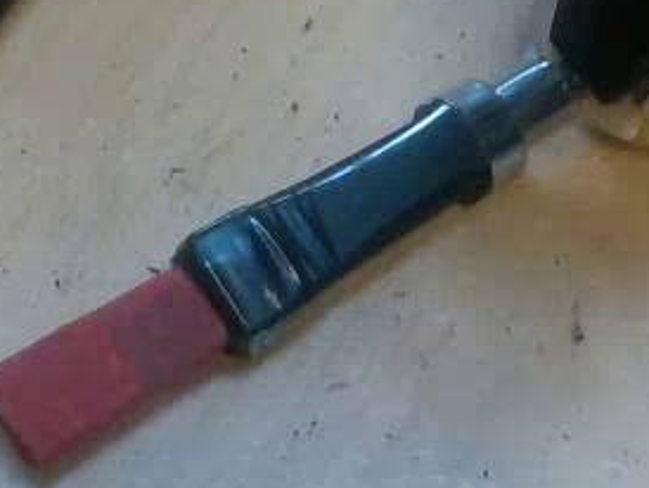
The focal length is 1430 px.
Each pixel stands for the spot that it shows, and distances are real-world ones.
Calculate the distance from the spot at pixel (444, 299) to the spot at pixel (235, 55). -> Roughly 3.2 in in a straight line.
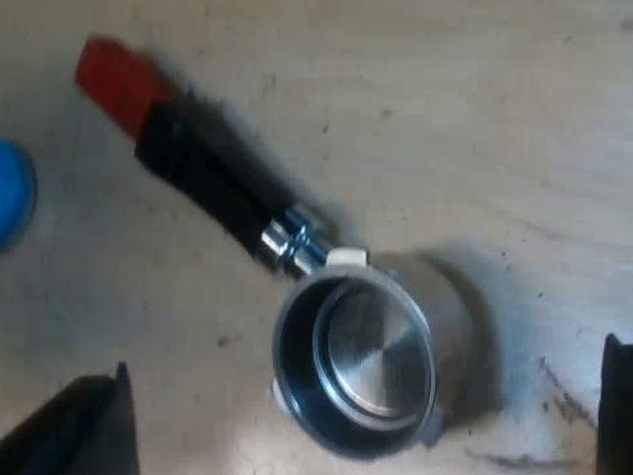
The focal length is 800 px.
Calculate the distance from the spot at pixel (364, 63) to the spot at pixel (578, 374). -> Roughly 5.3 in in a straight line.
